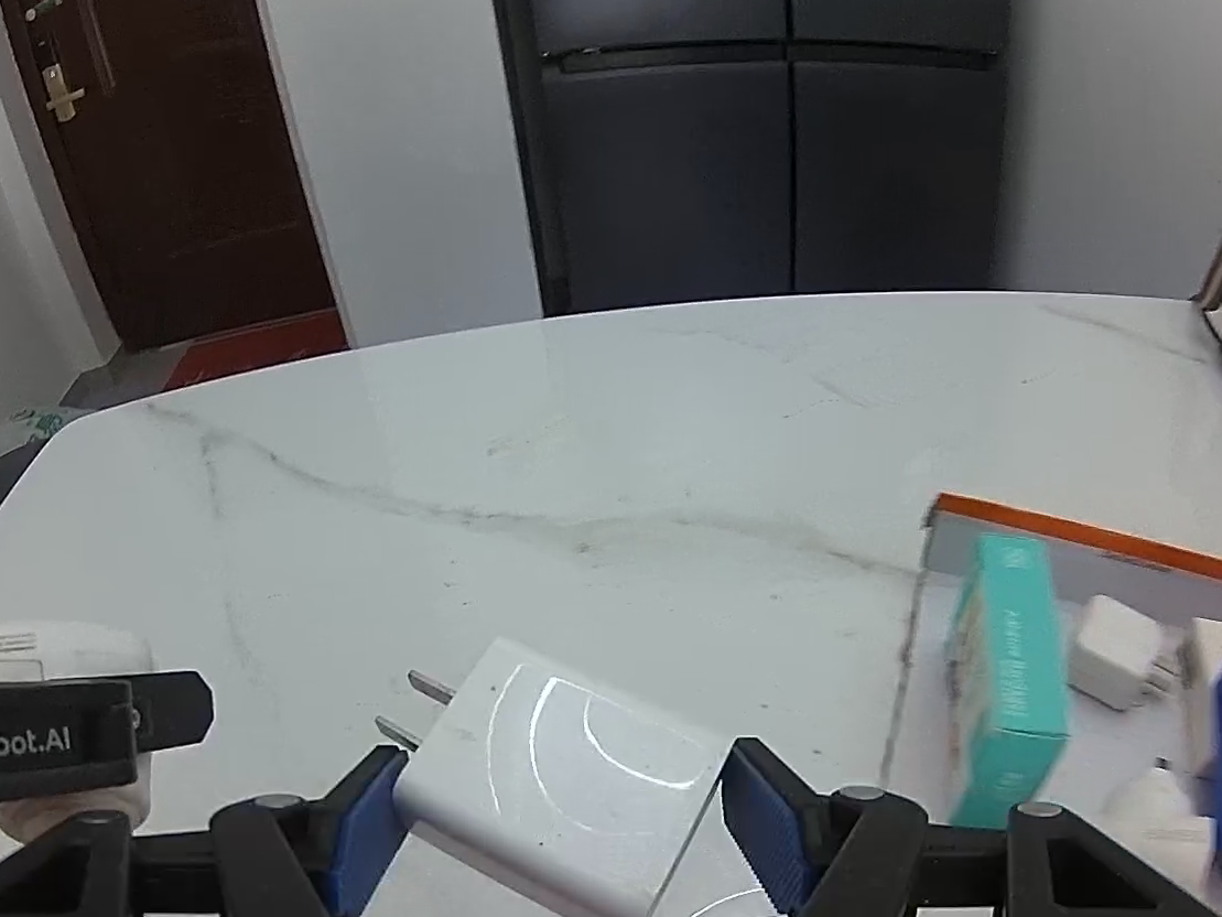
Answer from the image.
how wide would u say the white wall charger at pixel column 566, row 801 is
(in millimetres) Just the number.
44
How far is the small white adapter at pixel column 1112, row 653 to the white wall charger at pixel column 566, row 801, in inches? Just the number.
11.9
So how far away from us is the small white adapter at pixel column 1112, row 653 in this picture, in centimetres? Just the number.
30.5
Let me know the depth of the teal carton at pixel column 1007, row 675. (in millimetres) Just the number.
260
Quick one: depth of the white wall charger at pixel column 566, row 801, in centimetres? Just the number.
12.3
